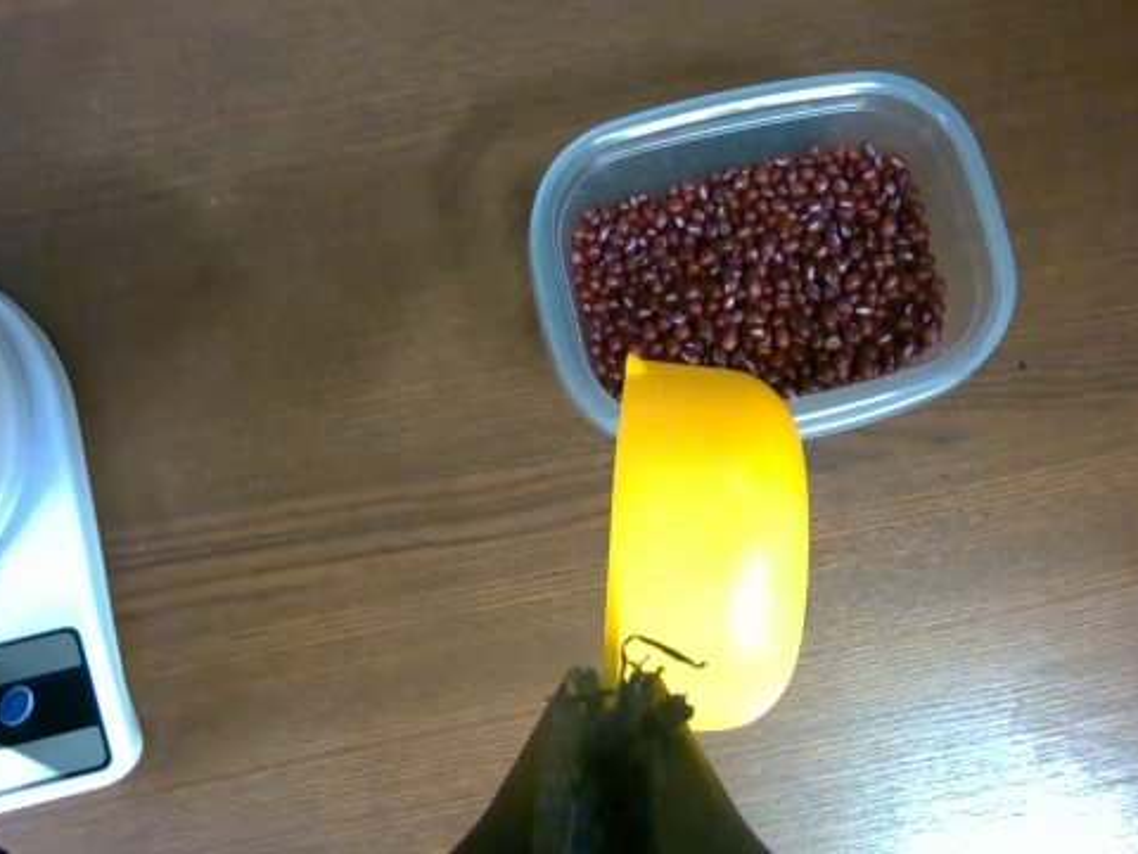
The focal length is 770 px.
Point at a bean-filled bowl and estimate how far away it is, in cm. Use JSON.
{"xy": [766, 236], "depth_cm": 29.3}
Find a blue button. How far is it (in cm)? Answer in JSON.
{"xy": [20, 698], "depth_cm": 28.7}
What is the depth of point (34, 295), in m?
0.326
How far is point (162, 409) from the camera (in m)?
0.321
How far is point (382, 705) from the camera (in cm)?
30.9
